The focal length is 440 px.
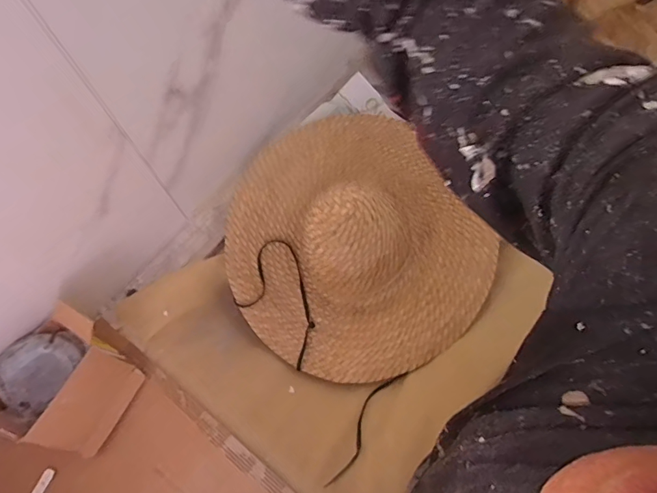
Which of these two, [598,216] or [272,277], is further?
[272,277]

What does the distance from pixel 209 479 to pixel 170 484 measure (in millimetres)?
54

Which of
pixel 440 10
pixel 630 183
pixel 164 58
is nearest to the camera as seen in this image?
pixel 630 183

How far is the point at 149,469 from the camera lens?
617 mm

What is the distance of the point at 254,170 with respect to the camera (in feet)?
2.573

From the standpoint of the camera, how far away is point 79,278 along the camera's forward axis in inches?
26.76

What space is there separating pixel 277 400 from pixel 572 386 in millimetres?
539

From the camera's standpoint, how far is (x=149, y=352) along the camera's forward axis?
2.246 feet

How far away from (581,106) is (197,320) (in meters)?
0.658

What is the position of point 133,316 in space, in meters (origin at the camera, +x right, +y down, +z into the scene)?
(-0.316, 0.113, 0.715)

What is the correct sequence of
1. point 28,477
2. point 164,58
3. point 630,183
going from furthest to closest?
point 28,477 > point 164,58 > point 630,183

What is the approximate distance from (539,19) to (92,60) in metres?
0.440

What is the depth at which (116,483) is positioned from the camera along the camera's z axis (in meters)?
0.611

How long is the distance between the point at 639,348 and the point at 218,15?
0.583 m

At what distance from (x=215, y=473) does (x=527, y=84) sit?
61.4cm

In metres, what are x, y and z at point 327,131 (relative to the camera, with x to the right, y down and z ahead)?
(-0.002, -0.213, 0.822)

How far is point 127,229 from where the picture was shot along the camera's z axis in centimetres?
71.0

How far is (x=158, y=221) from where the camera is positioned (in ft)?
2.441

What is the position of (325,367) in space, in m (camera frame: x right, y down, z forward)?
(-0.005, 0.198, 0.723)

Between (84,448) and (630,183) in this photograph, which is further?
(84,448)

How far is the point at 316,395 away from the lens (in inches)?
27.57

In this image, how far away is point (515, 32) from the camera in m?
0.213
